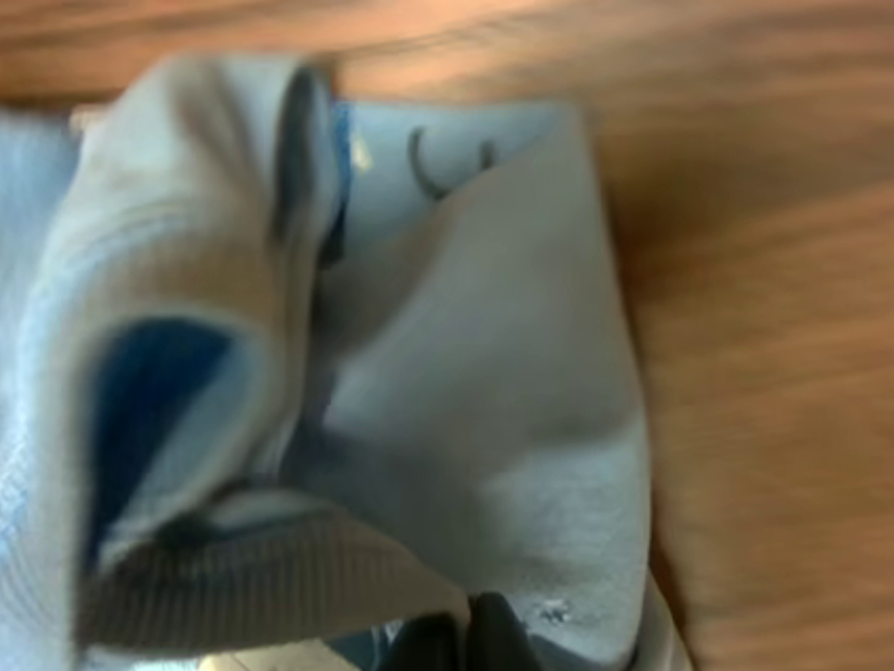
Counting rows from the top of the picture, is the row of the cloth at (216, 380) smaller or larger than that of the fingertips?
smaller

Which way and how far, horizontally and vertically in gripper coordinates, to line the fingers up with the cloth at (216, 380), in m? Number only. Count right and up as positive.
-0.042, 0.021

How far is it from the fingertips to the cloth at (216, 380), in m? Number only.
0.059

